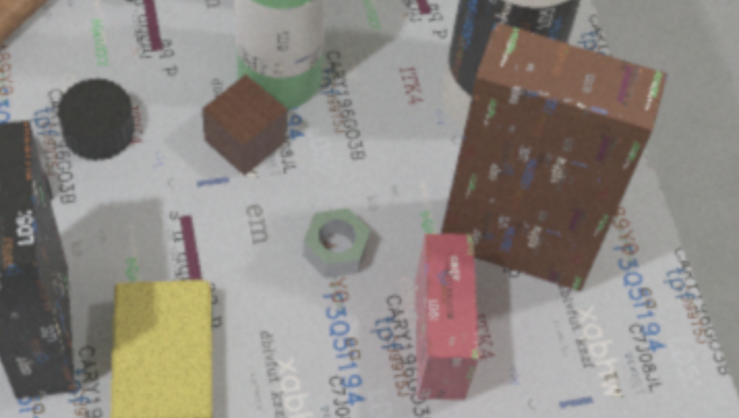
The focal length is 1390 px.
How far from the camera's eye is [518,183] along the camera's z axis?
82.7 cm

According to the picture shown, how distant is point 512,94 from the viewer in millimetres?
755

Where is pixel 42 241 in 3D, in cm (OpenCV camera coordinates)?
(-17.6, 1.7, 74.7)

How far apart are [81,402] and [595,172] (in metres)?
0.341

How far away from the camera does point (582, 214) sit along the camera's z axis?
834mm

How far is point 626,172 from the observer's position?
78.4 centimetres

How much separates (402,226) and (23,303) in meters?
0.282

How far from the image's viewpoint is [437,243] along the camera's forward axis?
0.849 m

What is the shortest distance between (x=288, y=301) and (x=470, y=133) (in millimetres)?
179

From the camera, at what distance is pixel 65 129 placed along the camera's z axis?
919 millimetres

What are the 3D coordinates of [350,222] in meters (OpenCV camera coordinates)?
(-0.012, 0.009, 0.905)

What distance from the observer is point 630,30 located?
208.5cm

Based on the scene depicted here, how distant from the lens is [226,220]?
0.923 meters
